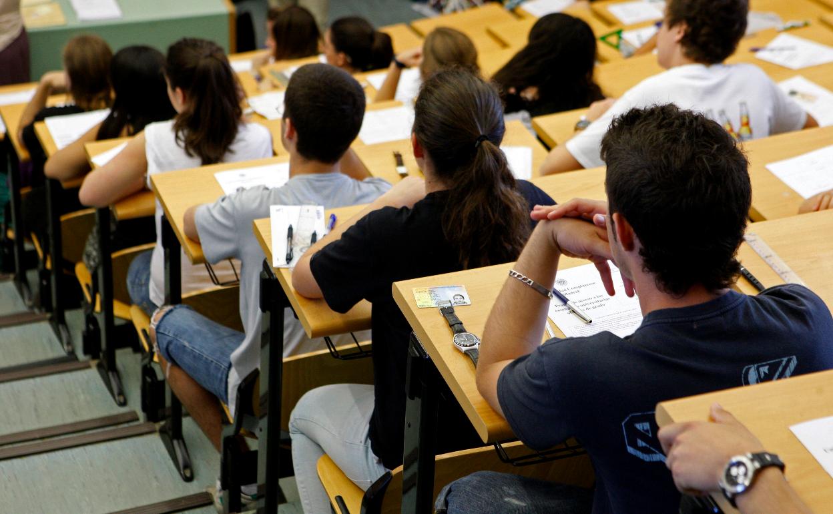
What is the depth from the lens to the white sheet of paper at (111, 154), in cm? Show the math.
Opposite edges: (90, 161), (127, 143)
Physical size across the view ≈ 12.5 cm
Size in the image = √((127 - 90)² + (161 - 143)²) = 41 px
Focal length ≈ 960 px
Distance from the camera = focal length · physical size / size in the image = 960 · 12.5 / 41 = 292.7 cm
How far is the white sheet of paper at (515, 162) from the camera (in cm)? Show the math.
Opposite edges: (517, 146), (517, 179)
Physical size across the view ≈ 9.7 cm
Size in the image = 179 - 146 = 33 px
Distance from the camera = focal length · physical size / size in the image = 960 · 9.7 / 33 = 282.2 cm
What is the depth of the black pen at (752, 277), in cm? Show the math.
Opposite edges: (739, 267), (764, 290)
Physical size across the view ≈ 6.4 cm
Size in the image = √((764 - 739)² + (290 - 267)²) = 34 px
Distance from the camera = focal length · physical size / size in the image = 960 · 6.4 / 34 = 180.7 cm
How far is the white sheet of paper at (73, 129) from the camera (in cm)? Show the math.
Opposite edges: (51, 136), (109, 109)
Physical size across the view ≈ 22.8 cm
Size in the image = √((109 - 51)² + (136 - 109)²) = 64 px
Distance from the camera = focal length · physical size / size in the image = 960 · 22.8 / 64 = 342.0 cm
